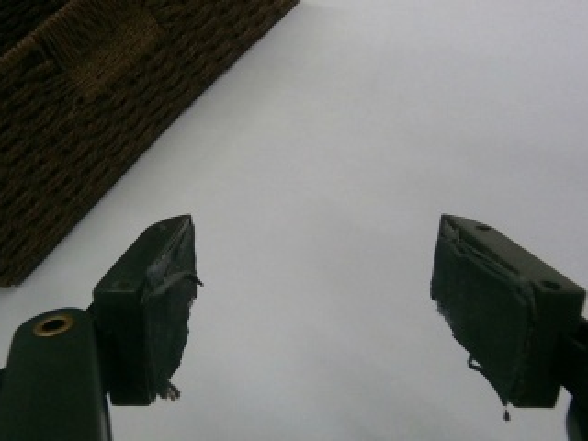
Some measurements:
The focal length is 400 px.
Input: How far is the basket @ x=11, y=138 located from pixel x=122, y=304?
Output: ~259 mm
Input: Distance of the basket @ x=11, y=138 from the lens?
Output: ~261 mm
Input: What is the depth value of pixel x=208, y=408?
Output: ~206 mm
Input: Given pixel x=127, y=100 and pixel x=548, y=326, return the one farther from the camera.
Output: pixel x=127, y=100
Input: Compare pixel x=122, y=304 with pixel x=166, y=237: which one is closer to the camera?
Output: pixel x=122, y=304
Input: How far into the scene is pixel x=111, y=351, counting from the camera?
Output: ~72 mm
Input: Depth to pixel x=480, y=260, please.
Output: ~84 mm
